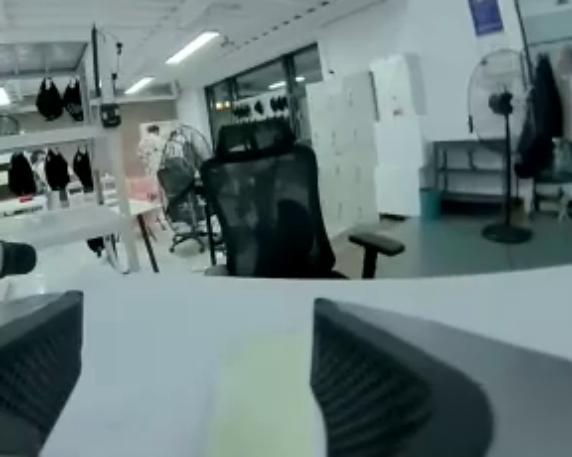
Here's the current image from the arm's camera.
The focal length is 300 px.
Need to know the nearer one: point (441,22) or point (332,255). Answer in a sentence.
Between point (441,22) and point (332,255), the one closer to the camera is point (332,255).

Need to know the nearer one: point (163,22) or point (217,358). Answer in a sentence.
Between point (163,22) and point (217,358), the one closer to the camera is point (217,358).

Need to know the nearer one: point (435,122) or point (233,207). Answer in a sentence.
Between point (435,122) and point (233,207), the one closer to the camera is point (233,207).

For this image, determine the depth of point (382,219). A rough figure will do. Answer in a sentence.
In camera coordinates, point (382,219) has a depth of 3.4 m.

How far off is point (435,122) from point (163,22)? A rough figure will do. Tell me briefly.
Straight-line distance, point (163,22) to point (435,122): 3.2 m.

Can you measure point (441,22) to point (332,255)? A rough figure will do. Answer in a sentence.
A string stretched from point (441,22) to point (332,255) would measure 2.8 m.

